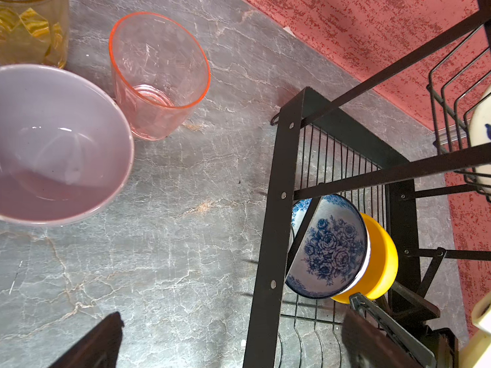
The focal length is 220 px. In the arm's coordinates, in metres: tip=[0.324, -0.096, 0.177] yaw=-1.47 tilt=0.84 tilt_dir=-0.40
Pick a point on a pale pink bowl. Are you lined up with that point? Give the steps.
Pale pink bowl: at (30, 144)
Going straight down, the gripper lands at: (156, 285)
Offset right in the picture ≈ -0.123 m
Offset up in the picture ≈ 0.124 m
Picture right, in the arm's axes = (cos(yaw), sin(yaw)) = (cos(-1.47), sin(-1.47)) = (0.101, -0.995)
Picture up, in the arm's axes = (-sin(yaw), cos(yaw)) = (0.995, 0.101)
Move = offset right × picture right + offset up × picture up = -0.123 × (0.101, -0.995) + 0.124 × (0.995, 0.101) = (0.111, 0.135) m
Target = tip + move = (0.324, -0.096) + (0.111, 0.135) = (0.435, 0.039) m
Length of the move = √(0.111² + 0.135²) = 0.175 m
Lined up (within 0.02 m)? 0.175 ≥ 0.02, so no
